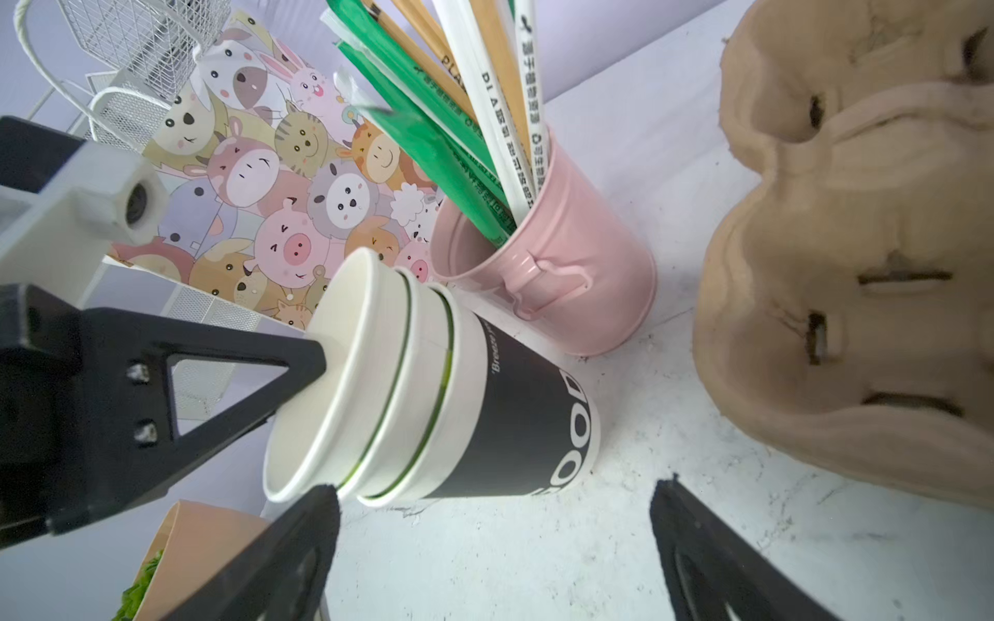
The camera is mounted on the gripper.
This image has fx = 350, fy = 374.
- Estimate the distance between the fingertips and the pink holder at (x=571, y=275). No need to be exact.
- About 11 centimeters
